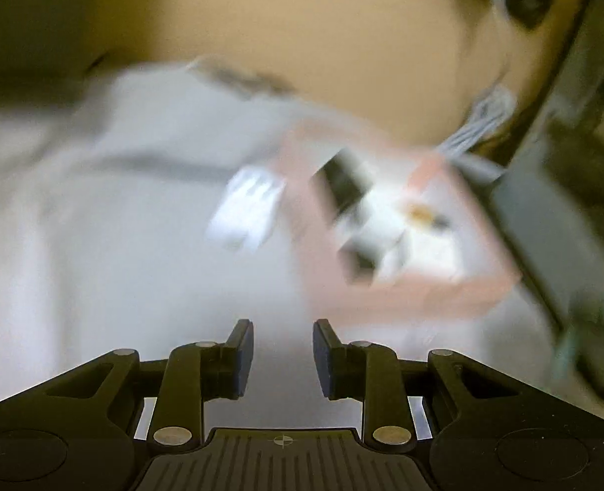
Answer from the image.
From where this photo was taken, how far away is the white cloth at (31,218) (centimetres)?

Approximately 24.6cm.

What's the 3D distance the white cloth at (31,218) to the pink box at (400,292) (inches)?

Approximately 11.7in.

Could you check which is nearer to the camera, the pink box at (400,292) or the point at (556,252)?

The pink box at (400,292).

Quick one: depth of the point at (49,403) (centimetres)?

Approximately 6.0cm.

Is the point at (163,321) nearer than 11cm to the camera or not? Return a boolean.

False

